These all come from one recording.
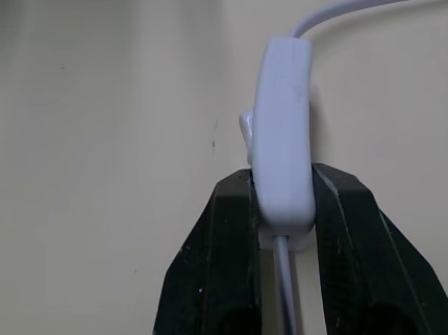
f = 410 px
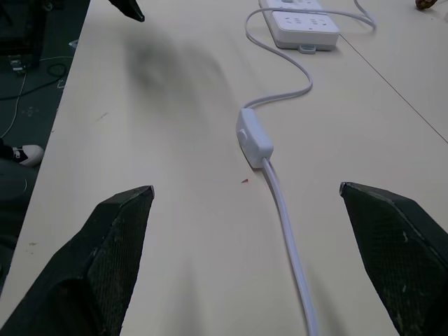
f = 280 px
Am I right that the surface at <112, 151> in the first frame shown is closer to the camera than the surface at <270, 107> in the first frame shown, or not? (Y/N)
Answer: N.
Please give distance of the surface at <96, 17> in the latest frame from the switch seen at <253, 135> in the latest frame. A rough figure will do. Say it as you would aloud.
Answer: Thirteen inches.
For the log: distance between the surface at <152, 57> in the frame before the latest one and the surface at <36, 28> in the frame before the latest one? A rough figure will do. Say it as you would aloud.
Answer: Two inches.
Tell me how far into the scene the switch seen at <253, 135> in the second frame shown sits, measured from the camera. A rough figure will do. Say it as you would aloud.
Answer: Nine inches.
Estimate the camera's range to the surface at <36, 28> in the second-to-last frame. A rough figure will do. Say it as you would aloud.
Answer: Seven inches.
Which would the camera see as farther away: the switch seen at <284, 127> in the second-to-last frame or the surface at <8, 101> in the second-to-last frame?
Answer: The surface at <8, 101> in the second-to-last frame.
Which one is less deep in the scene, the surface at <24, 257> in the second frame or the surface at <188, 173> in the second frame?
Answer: The surface at <24, 257> in the second frame.
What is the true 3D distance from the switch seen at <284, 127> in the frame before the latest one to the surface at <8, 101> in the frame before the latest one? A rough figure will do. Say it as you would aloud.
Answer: Four inches.
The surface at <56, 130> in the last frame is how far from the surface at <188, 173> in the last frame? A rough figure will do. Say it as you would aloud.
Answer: Five inches.
